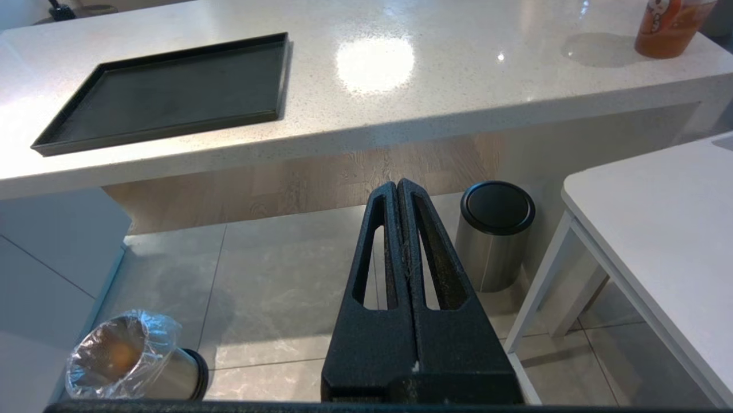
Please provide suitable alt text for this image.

A black gripper is seen before a pale countertop holding a dark tray, with two bins on the tiled floor below.

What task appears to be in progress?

The gripper is closed and holding nothing, so the specific task is not clear from this view.

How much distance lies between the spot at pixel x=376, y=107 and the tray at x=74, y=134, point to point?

around 457 millimetres

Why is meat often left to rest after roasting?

Resting allows the juices to redistribute, so that less liquid is lost when the meat is carved.

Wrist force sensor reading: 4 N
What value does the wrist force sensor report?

4 N

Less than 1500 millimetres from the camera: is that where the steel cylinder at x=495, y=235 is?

yes

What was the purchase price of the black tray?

The price of the tray cannot be determined from the photo.

